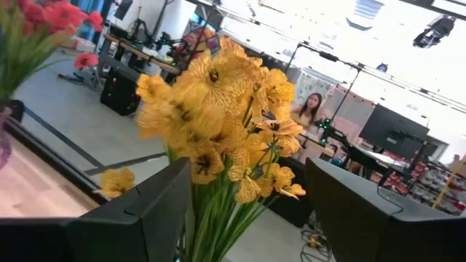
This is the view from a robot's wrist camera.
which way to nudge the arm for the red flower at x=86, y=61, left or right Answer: Left
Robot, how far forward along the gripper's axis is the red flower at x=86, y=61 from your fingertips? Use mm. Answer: 255 mm
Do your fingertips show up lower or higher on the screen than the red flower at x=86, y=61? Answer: Lower
